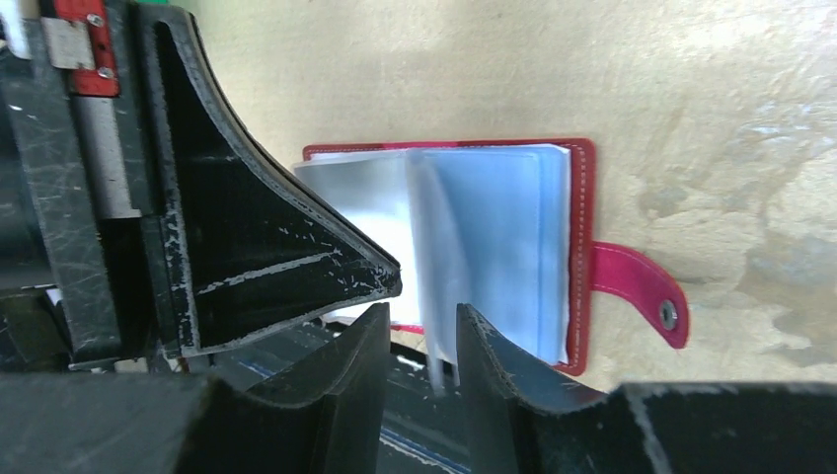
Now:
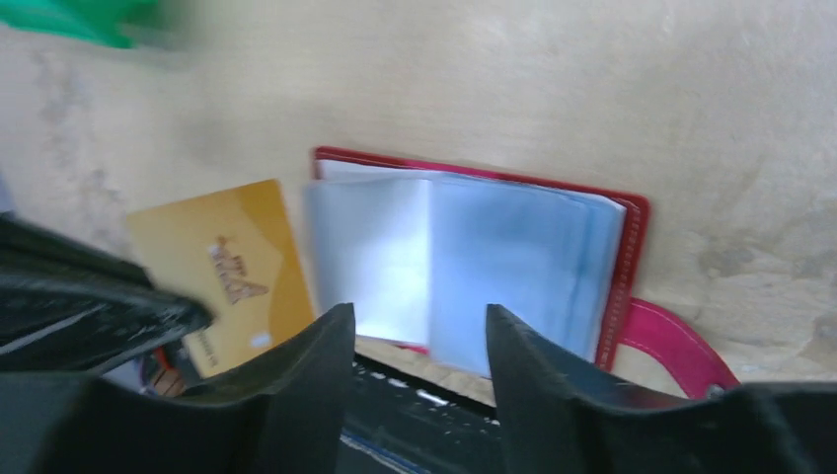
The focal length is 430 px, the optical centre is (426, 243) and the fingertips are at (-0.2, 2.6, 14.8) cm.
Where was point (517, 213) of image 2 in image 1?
[479, 176]
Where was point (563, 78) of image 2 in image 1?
[510, 39]
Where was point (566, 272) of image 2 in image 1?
[530, 226]
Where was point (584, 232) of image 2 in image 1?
[540, 185]
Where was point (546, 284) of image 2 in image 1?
[515, 243]
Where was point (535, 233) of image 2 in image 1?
[497, 192]
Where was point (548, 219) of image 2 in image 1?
[508, 180]
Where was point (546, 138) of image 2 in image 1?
[499, 100]
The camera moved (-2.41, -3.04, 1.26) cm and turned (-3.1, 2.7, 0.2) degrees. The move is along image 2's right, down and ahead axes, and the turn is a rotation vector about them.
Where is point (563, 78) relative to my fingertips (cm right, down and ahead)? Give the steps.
In image 1: (510, 39)
Lens distortion: small
Without the rotation = (510, 39) rotated by (3.1, -2.7, -0.2) degrees = (490, 11)
Disparity in x = 490 - 563 = -73 px
Pixels from centre = 490 - 426 = 64 px
Depth = (focal length * move right - pixels from centre * move ahead) / disparity = (430 * (-2.41) - 64 * 1.26) / (-73) = (-1036.3 - 80.64) / (-73) = -1116.94 / (-73) = 15.3 cm
Right of the camera = (x - centre x) * depth / focal length = (563 - 426) * 15.3 / 430 = 4.9 cm
Down from the camera = (y - centre y) * depth / focal length = (78 - 243) * 15.3 / 430 = -5.9 cm
Offset = (right, down, depth) - fingertips = (4.9, -5.9, 15.3) - (-0.2, 2.6, 14.8) = (5.1, -8.5, 0.5) cm
Between the fingers? no
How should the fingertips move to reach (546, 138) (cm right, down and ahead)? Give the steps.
In image 1: (499, 100)
Lens distortion: small
Without the rotation = (499, 100) rotated by (3.1, -2.7, -0.2) degrees = (479, 75)
Disparity in x = 479 - 546 = -67 px
Pixels from centre = 479 - 426 = 53 px
Depth = (focal length * move right - pixels from centre * move ahead) / disparity = (430 * (-2.41) - 53 * 1.26) / (-67) = (-1036.3 - 66.78) / (-67) = -1103.08 / (-67) = 16.5 cm
Right of the camera = (x - centre x) * depth / focal length = (546 - 426) * 16.5 / 430 = 4.6 cm
Down from the camera = (y - centre y) * depth / focal length = (138 - 243) * 16.5 / 430 = -4.0 cm
Offset = (right, down, depth) - fingertips = (4.6, -4.0, 16.5) - (-0.2, 2.6, 14.8) = (4.8, -6.6, 1.7) cm
Between the fingers? no
